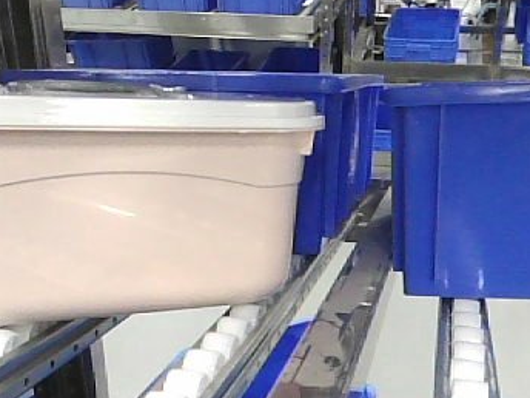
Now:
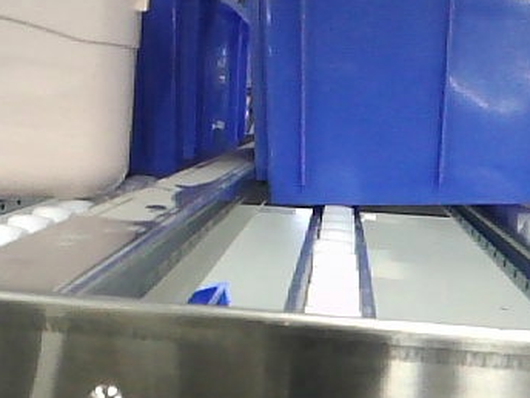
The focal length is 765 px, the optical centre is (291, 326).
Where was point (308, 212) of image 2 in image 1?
[440, 298]
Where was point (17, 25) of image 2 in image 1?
[211, 181]
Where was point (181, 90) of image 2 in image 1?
[325, 180]
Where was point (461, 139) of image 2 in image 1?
out of view
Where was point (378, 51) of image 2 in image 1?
[507, 170]
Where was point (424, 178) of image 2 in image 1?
out of view
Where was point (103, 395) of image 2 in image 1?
out of view
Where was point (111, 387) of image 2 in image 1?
out of view
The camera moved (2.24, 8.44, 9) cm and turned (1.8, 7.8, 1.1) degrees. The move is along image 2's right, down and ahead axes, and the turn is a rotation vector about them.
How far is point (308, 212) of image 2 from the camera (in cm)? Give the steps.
In image 1: (440, 298)
Lens distortion: small
With the camera's turn undone = (440, 298) rotated by (-1.8, -7.8, -1.1) degrees = (334, 321)
Disparity in y = 321 − 212 = 109 px
Pixels from centre = 321 − 326 = -5 px
Depth = (focal length × move down − pixels from centre × move ahead) ÷ disparity = (765 × 8.44 − (-5) × 9) ÷ 109 = (6456.6 − (-45)) ÷ 109 = 6501.6 ÷ 109 = 59.6 cm
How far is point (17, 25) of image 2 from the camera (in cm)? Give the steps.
In image 1: (211, 181)
Lens distortion: small
With the camera's turn undone = (211, 181) rotated by (-1.8, -7.8, -1.1) degrees = (102, 205)
Disparity in y = 205 − 25 = 180 px
Pixels from centre = 205 − 326 = -121 px
Depth = (focal length × move down − pixels from centre × move ahead) ÷ disparity = (765 × 8.44 − (-121) × 9) ÷ 180 = (6456.6 − (-1089)) ÷ 180 = 7545.6 ÷ 180 = 41.9 cm
